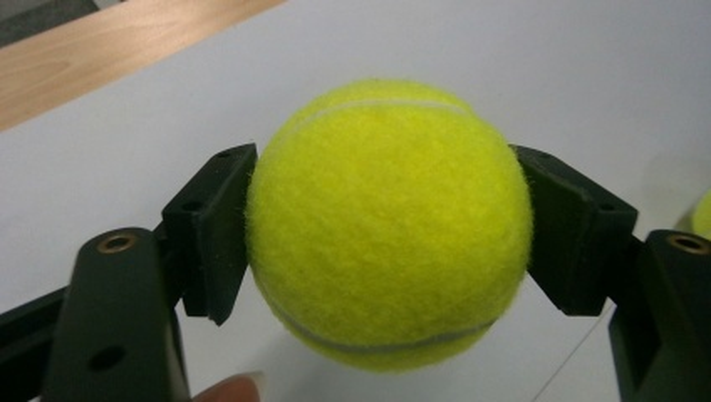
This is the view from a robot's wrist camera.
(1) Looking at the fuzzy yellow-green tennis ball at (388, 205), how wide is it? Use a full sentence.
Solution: The breadth of the fuzzy yellow-green tennis ball at (388, 205) is about 6.6 cm.
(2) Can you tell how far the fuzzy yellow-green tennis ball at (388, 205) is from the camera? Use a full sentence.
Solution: The range from the camera to the fuzzy yellow-green tennis ball at (388, 205) is 7.3 cm.
